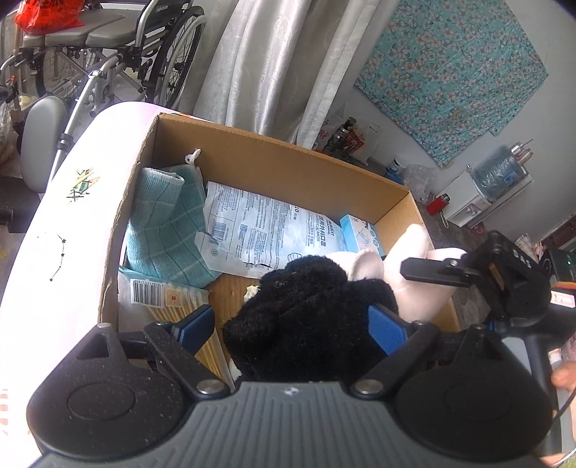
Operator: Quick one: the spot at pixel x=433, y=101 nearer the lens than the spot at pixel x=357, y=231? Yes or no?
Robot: no
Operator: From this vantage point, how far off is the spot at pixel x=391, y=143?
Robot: Close to 156.8 cm.
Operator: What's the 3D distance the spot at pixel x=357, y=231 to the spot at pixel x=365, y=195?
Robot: Estimated: 5.9 cm.
